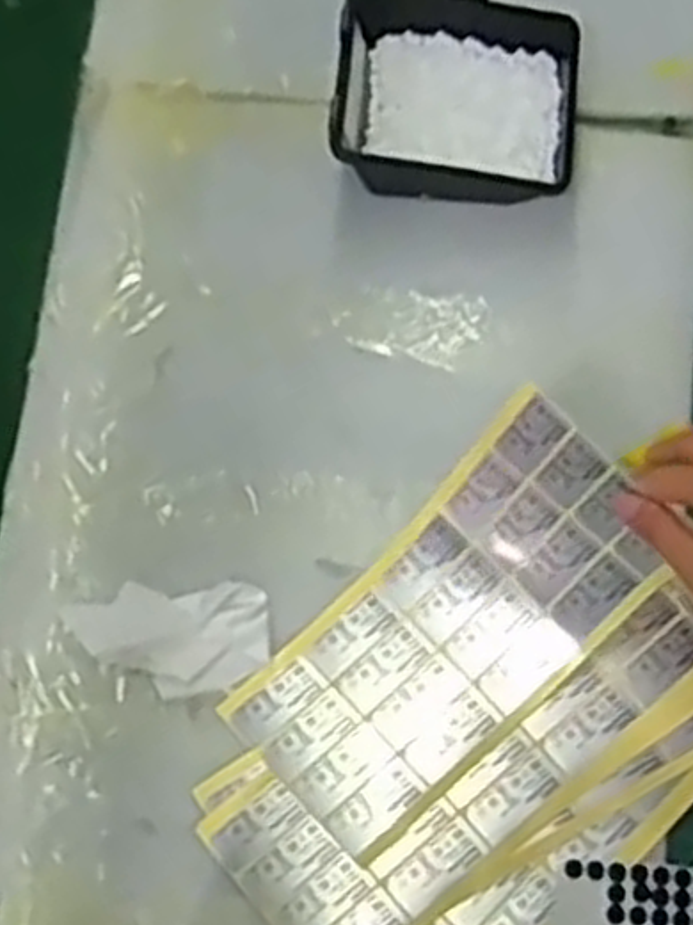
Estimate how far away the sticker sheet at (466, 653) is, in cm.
69.8
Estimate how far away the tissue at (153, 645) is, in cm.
73.0
